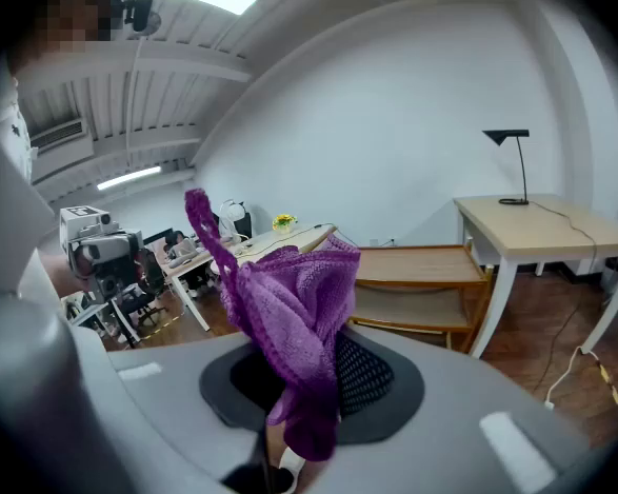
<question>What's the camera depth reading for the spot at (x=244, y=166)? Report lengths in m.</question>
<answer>2.12 m</answer>
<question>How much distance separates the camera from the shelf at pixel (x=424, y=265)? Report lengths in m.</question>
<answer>0.49 m</answer>
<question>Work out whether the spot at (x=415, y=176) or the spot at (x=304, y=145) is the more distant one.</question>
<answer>the spot at (x=304, y=145)</answer>
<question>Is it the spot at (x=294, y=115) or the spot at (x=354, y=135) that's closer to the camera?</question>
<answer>the spot at (x=354, y=135)</answer>
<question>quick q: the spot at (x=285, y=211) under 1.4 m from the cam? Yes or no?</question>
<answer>no</answer>
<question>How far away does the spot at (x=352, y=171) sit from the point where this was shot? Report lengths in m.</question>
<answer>1.33 m</answer>
